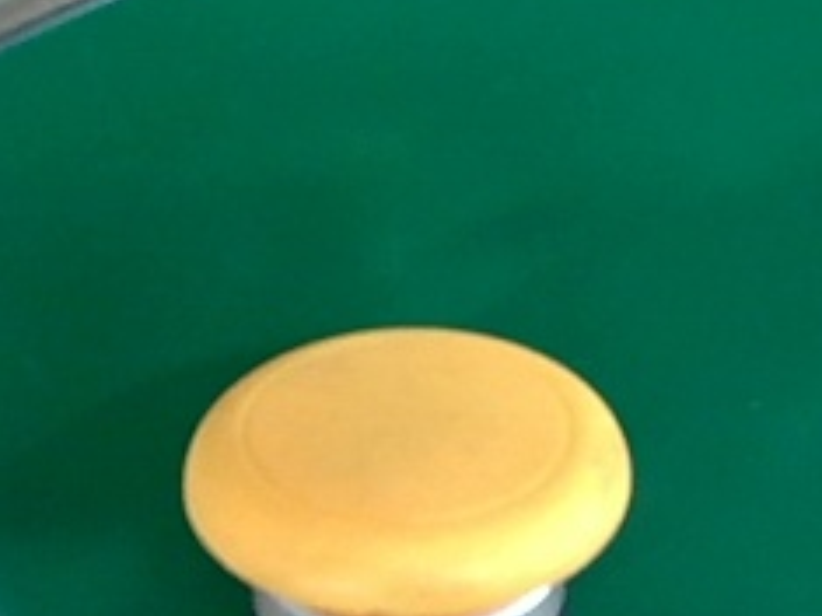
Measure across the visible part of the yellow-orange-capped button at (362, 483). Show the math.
Actual size ≈ 3.9 cm
Endpoints: (187, 483), (627, 483)
Apparent size = 627 - 187 = 440 px
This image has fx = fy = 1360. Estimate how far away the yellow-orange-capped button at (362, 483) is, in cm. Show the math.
Distance from the camera = focal length × actual size / apparent size = 1360 × 3.9 / 440 = 12.1 cm
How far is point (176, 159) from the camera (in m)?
0.16
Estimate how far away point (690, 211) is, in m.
0.17
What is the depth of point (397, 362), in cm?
12.9
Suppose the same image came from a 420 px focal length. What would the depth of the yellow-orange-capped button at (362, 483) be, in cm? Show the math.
Distance from the camera = focal length × actual size / apparent size = 420 × 3.9 / 440 = 3.7 cm
